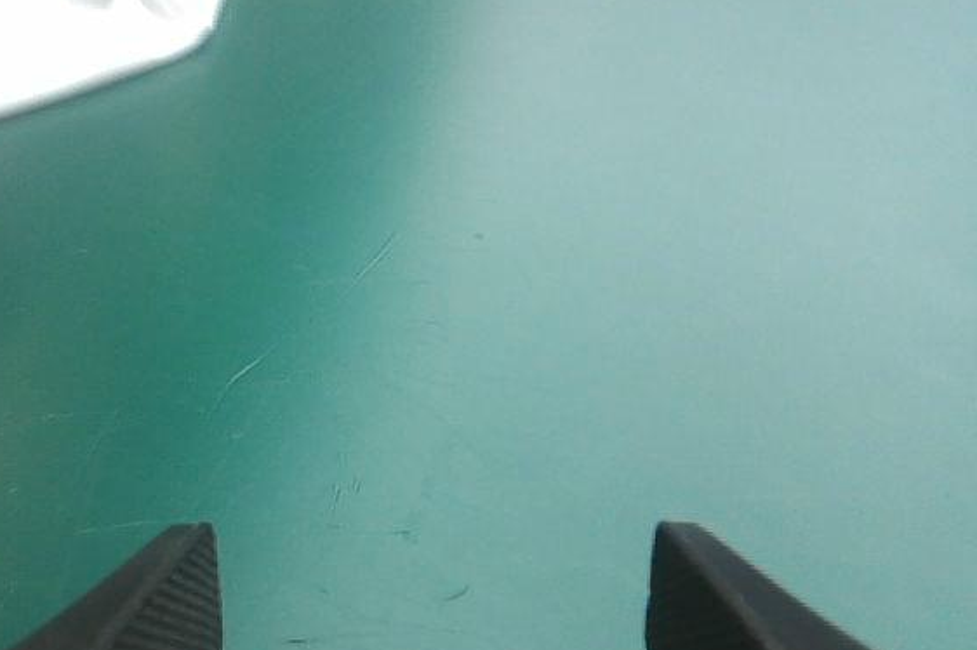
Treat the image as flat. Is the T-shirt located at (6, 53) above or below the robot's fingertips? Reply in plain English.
In the image, the T-shirt located at (6, 53) is above the robot's fingertips.
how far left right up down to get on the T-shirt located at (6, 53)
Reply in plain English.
In the plane perpendicular to the gripper's axis, the tool must move to align with the T-shirt located at (6, 53) by 19.0 cm to the left and 6.4 cm up.
